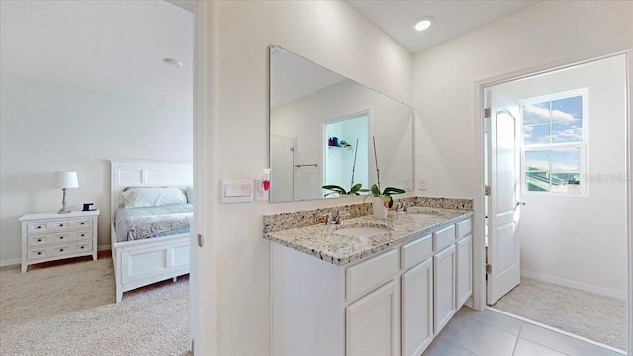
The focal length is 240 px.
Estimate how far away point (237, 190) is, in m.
1.278
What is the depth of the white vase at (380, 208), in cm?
192.3
